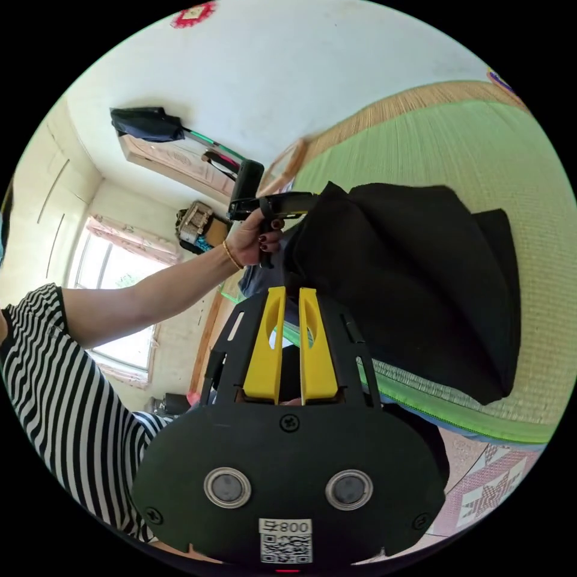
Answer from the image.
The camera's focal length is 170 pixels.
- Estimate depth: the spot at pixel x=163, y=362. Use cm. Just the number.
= 268.6
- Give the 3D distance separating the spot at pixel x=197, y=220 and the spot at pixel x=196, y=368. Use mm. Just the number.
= 2861
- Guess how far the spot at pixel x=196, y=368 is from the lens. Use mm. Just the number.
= 3017
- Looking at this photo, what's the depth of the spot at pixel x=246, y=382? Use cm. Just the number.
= 6.2
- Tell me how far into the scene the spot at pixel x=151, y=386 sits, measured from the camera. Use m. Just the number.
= 2.514
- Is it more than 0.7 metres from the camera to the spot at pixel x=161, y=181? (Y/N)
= Y
